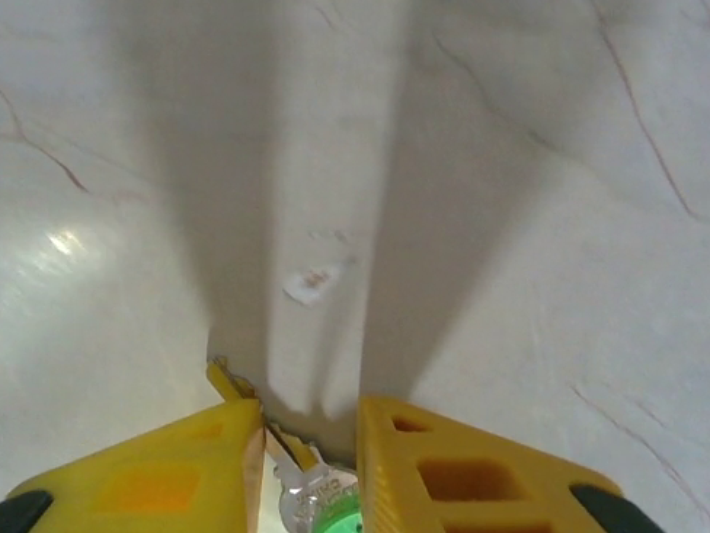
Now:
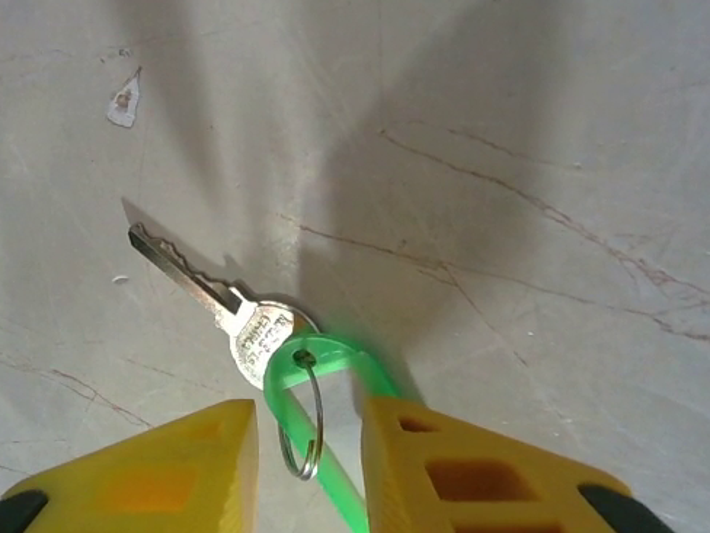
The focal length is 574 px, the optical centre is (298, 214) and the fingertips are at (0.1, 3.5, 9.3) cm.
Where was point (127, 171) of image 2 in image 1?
[285, 344]
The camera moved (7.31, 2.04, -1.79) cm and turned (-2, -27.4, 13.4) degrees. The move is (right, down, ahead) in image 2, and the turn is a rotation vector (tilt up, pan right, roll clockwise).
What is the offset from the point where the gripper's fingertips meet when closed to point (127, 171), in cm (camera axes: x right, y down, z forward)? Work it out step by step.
In image 1: (285, 344)
Lens distortion: small
With the camera's turn undone = (285, 344) rotated by (2, 27.4, -13.4) degrees = (609, 302)
Disparity in x = 609 − 127 = 482 px
Pixels from centre = 609 − 298 = 311 px
Depth = (focal length × move right − pixels from centre × move ahead) / disparity = (574 × 7.31 − 311 × (-1.79)) / 482 = (4195.94 − (-556.69)) / 482 = 4752.63 / 482 = 9.9 cm
Right of the camera = (x − centre x) × depth / focal length = (127 − 298) × 9.9 / 574 = -2.9 cm
Down from the camera = (y − centre y) × depth / focal length = (171 − 214) × 9.9 / 574 = -0.7 cm
Offset = (right, down, depth) − fingertips = (-2.9, -0.7, 9.9) − (0.1, 3.5, 9.3) = (-3.0, -4.2, 0.6) cm
Would the fingertips close on that exact spot? no
